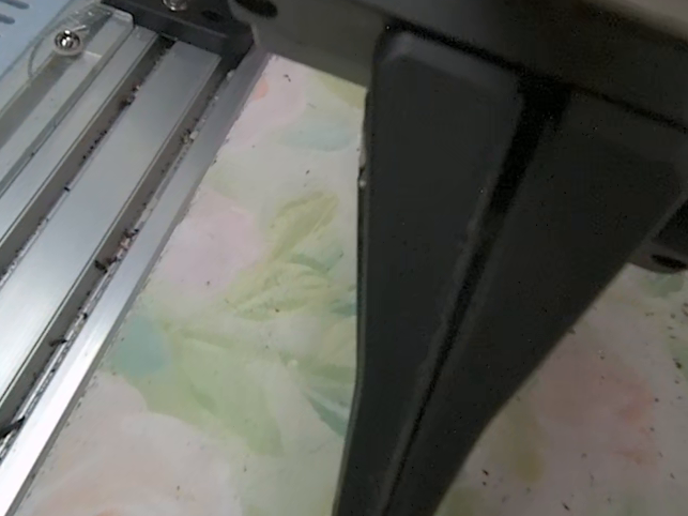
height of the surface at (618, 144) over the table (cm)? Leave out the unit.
14.7

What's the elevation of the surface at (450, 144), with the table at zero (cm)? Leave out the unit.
14.2

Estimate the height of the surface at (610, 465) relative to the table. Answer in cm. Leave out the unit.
0.0

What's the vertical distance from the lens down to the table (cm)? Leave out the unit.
20.9

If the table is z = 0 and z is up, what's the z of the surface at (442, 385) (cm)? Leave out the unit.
11.8

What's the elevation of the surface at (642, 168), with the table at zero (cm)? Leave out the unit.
14.6

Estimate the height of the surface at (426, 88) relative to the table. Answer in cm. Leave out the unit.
14.7

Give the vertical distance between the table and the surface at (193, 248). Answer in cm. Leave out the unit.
0.0

